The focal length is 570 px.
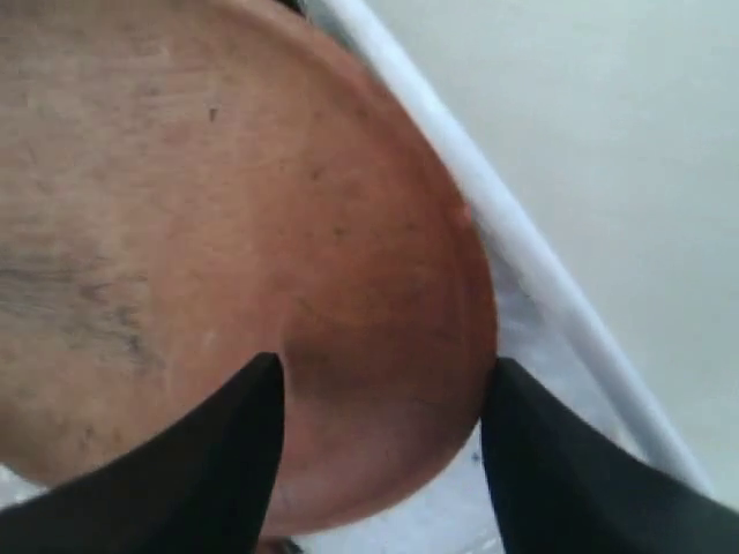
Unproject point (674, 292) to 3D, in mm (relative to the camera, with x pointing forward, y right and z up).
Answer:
(140, 75, -9)

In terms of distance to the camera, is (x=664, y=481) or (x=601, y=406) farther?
(x=601, y=406)

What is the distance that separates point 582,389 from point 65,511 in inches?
4.95

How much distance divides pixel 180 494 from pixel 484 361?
0.240 feet

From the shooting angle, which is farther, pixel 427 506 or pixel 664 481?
pixel 427 506

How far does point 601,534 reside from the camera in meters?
0.064

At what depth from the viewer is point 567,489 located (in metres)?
0.075

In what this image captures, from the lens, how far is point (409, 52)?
15.0cm

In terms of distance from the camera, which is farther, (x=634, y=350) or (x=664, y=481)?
(x=634, y=350)

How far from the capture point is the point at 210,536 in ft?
0.244

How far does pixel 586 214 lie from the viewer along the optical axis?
144 millimetres

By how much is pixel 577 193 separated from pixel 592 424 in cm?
6.0

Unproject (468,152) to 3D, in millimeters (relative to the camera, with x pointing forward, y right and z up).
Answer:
(149, 26, 27)

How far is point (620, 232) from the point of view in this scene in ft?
0.466

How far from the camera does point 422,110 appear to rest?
15.0cm

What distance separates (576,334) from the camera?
0.148 metres

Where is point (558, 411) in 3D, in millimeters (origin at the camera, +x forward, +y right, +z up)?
(94, 31, -26)

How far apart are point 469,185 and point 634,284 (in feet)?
0.157

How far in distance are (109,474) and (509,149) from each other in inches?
4.55

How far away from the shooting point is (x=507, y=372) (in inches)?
4.27

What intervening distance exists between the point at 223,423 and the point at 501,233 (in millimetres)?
90
